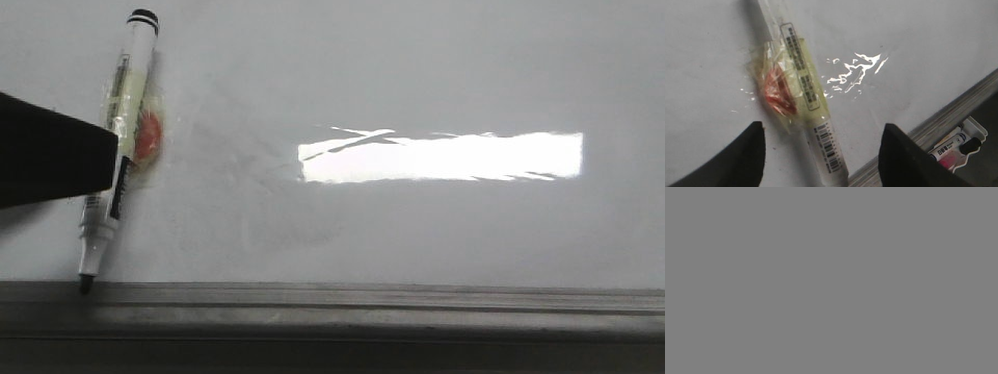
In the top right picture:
* **fingertips to the marker at column 797, row 75 along approach axis:** 0.7 in.
* **offset from gripper axis to the marker at column 797, row 75:** Left: 0.5 in / up: 0.9 in.
